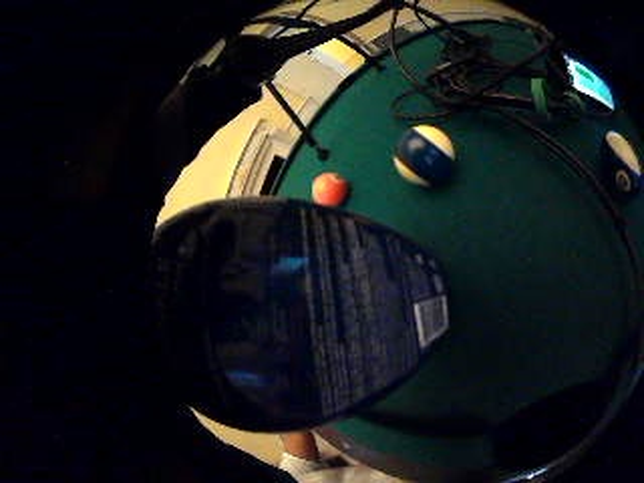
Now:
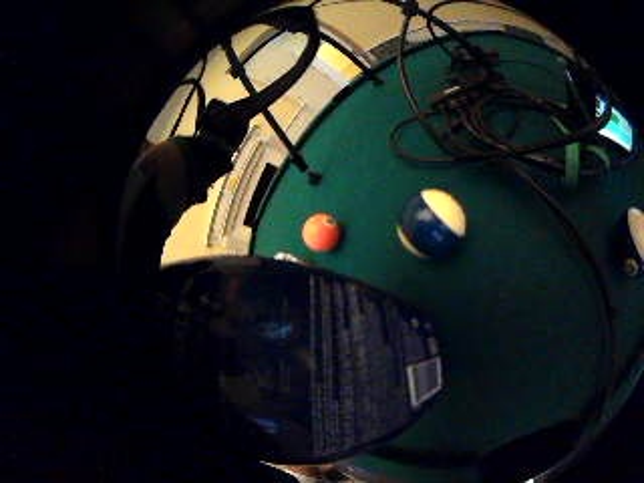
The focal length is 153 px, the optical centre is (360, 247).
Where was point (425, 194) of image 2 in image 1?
[416, 127]
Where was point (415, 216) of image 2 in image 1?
[409, 143]
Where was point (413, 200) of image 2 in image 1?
[406, 132]
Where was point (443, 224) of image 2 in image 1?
[433, 145]
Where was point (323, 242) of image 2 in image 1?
[331, 197]
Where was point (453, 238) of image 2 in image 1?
[444, 159]
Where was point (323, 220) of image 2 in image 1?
[330, 177]
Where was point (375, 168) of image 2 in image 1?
[379, 132]
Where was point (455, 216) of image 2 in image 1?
[442, 139]
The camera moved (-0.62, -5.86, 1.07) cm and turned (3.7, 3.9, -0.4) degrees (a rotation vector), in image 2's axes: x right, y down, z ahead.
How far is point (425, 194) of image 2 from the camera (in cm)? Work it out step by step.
Match in image 1: (416, 127)
Lens distortion: too large to triangulate
Depth by eye: about 10.5 cm
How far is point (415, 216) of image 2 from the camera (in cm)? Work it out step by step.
Match in image 1: (409, 143)
Lens distortion: too large to triangulate
Depth by eye: about 10.5 cm
